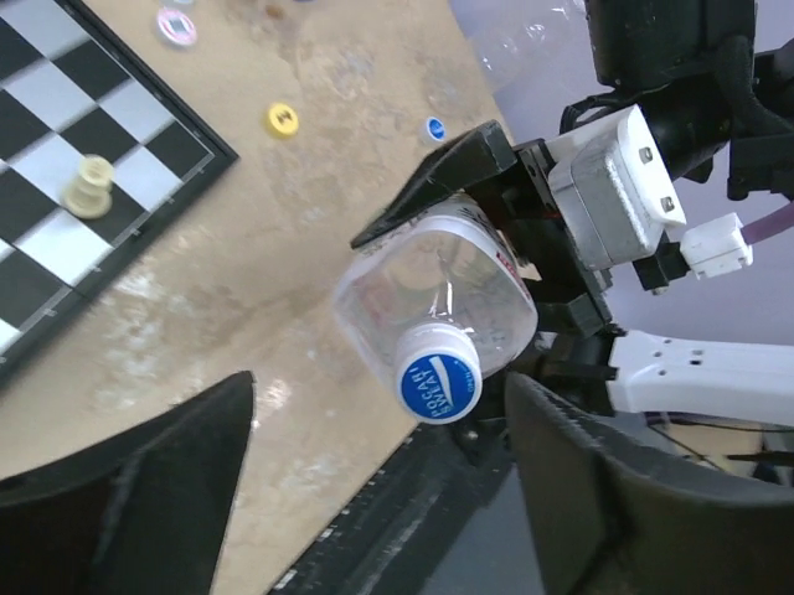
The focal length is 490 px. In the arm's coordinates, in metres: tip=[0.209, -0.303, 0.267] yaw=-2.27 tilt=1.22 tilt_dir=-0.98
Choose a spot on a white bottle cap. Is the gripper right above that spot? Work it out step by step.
White bottle cap: pixel (437, 360)
Where the gripper would land: (169, 413)
Error right in the picture ~ 0.019 m
Error up in the picture ~ 0.008 m
Picture right, in the arm's axes = (cos(yaw), sin(yaw)) = (cos(-2.27), sin(-2.27)) = (-0.644, -0.765)
Picture up, in the arm's axes = (-sin(yaw), cos(yaw)) = (0.765, -0.644)
Move = error right * picture right + error up * picture up = 0.019 * (-0.644, -0.765) + 0.008 * (0.765, -0.644) = (-0.006, -0.020) m
New position = tip + move = (0.209, -0.303) + (-0.006, -0.020) = (0.203, -0.323) m
Distance to move = sqrt((-0.006)**2 + (-0.020)**2) = 0.021 m
Lined up (within 0.02 m)? 0.021 >= 0.02, so no
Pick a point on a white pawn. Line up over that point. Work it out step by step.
White pawn: pixel (87, 198)
Where the gripper would land: (169, 413)
Error right in the picture ~ -0.074 m
Error up in the picture ~ 0.124 m
Picture right, in the arm's axes = (cos(yaw), sin(yaw)) = (cos(-2.27), sin(-2.27)) = (-0.644, -0.765)
Picture up, in the arm's axes = (-sin(yaw), cos(yaw)) = (0.765, -0.644)
Move = error right * picture right + error up * picture up = -0.074 * (-0.644, -0.765) + 0.124 * (0.765, -0.644) = (0.143, -0.023) m
New position = tip + move = (0.209, -0.303) + (0.143, -0.023) = (0.352, -0.326) m
Distance to move = sqrt(0.143**2 + (-0.023)**2) = 0.145 m
Lined up before the move (within 0.02 m)? 0.145 >= 0.02, so no
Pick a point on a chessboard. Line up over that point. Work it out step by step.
Chessboard: pixel (78, 96)
Where the gripper would land: (169, 413)
Error right in the picture ~ -0.090 m
Error up in the picture ~ 0.202 m
Picture right, in the arm's axes = (cos(yaw), sin(yaw)) = (cos(-2.27), sin(-2.27)) = (-0.644, -0.765)
Picture up, in the arm's axes = (-sin(yaw), cos(yaw)) = (0.765, -0.644)
Move = error right * picture right + error up * picture up = -0.090 * (-0.644, -0.765) + 0.202 * (0.765, -0.644) = (0.212, -0.061) m
New position = tip + move = (0.209, -0.303) + (0.212, -0.061) = (0.421, -0.364) m
Distance to move = sqrt(0.212**2 + (-0.061)**2) = 0.221 m
Lined up before the move (within 0.02 m)? 0.221 >= 0.02, so no
